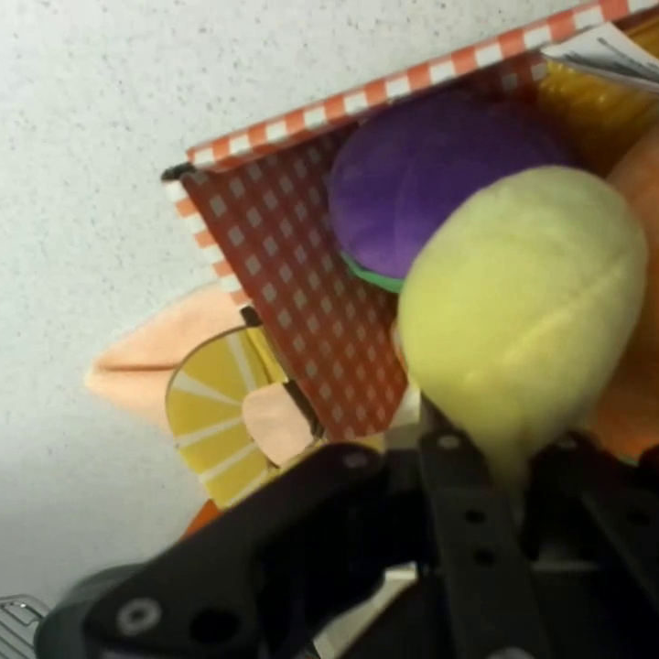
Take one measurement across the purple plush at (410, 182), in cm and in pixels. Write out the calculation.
Physical span ≈ 7.4 cm
Opposite edges: (333, 231), (530, 107)
Span in the image = √((530 − 333)² + (231 − 107)²) = 233 px
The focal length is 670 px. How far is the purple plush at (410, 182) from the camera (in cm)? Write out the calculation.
Distance from the camera = focal length × physical span / span in the image = 670 × 7.4 / 233 = 21.3 cm
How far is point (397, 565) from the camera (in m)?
0.126
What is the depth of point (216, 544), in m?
0.098
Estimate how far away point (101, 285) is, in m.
0.329
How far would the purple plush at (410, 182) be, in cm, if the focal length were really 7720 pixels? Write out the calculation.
Distance from the camera = focal length × physical span / span in the image = 7720 × 7.4 / 233 = 245.2 cm
